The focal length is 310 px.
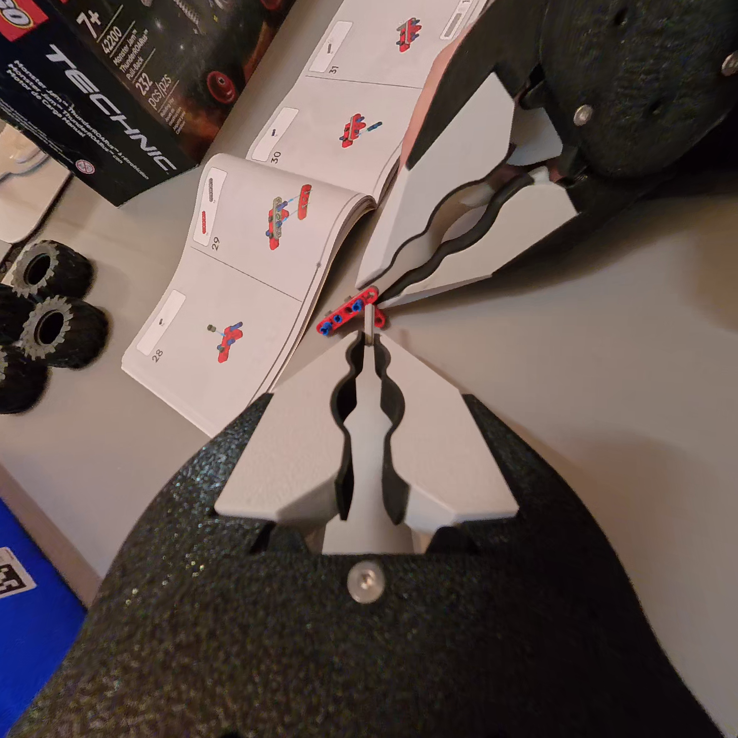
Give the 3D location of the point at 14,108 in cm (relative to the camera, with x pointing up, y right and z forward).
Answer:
(17.6, -24.0, 20.9)

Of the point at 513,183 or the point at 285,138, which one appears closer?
the point at 513,183

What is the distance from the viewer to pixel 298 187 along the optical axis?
0.202 meters

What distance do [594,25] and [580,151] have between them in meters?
0.034

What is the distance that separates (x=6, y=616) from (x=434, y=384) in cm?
26.2

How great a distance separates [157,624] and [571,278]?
20.8 cm

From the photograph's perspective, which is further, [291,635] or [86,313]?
[86,313]

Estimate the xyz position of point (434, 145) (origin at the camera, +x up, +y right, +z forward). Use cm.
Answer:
(8.8, 2.6, 12.2)

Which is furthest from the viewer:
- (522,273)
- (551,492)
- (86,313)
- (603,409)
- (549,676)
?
(86,313)

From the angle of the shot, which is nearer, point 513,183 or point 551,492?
point 551,492

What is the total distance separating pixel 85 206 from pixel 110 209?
3.4 centimetres

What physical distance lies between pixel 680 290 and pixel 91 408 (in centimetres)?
38.3

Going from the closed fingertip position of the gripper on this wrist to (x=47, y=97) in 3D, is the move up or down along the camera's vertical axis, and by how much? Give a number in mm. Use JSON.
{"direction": "up", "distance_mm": 168}

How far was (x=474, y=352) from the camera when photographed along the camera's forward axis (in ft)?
0.570

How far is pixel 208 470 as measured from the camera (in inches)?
2.85

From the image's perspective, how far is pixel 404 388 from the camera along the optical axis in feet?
0.326

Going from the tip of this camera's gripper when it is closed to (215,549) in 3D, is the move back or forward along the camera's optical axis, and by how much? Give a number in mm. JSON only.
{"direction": "back", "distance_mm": 95}

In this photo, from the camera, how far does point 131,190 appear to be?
0.276 m

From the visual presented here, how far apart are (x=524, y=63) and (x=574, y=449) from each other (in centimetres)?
15.7

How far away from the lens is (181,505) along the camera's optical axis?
2.56 inches

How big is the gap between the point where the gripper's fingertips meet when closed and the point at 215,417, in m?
0.125

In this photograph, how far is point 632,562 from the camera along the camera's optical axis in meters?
0.135

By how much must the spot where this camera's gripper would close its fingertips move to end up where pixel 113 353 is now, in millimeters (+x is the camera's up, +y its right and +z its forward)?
(-2, -202, 92)

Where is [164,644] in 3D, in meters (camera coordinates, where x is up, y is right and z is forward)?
(-0.039, -0.029, 0.043)

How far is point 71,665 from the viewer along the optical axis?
0.044 m

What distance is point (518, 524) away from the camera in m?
0.062

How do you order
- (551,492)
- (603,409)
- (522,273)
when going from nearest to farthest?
(551,492) → (603,409) → (522,273)
